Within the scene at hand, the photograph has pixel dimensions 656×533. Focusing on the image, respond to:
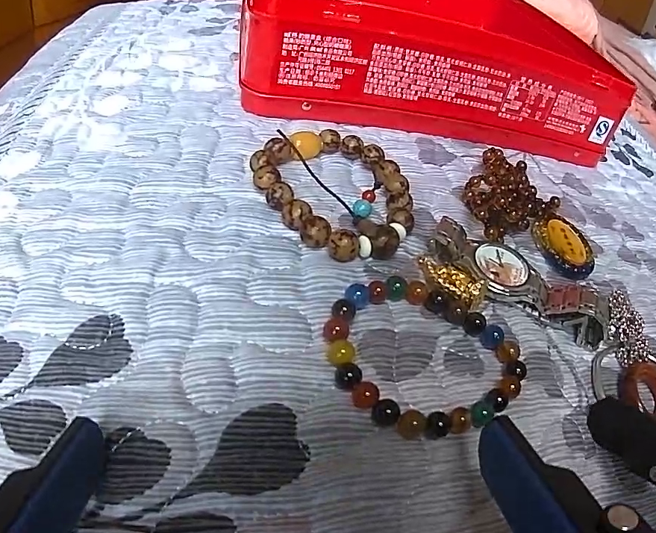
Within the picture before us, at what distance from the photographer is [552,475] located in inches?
3.17

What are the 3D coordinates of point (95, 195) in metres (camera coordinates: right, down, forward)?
(-0.093, -0.030, 0.168)

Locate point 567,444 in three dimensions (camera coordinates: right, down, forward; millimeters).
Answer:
(82, 58, 132)

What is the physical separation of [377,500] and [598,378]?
10.6 centimetres

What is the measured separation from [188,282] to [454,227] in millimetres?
105

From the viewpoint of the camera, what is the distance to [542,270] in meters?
0.19

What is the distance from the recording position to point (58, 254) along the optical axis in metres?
0.14

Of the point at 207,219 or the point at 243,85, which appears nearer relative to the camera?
the point at 207,219

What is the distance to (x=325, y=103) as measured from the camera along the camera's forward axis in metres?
0.23

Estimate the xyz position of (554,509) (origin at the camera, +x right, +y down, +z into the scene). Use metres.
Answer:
(0.044, 0.045, 0.071)

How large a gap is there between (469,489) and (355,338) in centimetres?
5.9

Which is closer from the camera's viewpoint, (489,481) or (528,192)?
(489,481)

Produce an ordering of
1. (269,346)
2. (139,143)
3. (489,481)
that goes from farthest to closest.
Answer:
(139,143) → (269,346) → (489,481)

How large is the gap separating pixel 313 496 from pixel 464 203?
151 mm

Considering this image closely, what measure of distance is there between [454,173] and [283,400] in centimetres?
15.3

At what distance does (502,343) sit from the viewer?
153 mm

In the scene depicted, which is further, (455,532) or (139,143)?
(139,143)

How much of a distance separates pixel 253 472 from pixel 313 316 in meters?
0.06

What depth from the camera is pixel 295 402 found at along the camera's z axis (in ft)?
0.41

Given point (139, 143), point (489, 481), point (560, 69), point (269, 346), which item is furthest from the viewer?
point (560, 69)

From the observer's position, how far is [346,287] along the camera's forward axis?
0.520 feet

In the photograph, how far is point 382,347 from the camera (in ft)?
0.48

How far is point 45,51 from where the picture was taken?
0.861 feet
